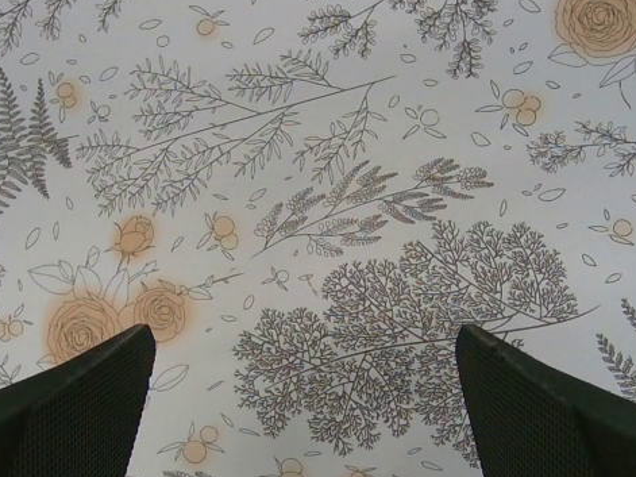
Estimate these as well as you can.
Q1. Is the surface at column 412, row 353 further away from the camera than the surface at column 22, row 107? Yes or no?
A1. no

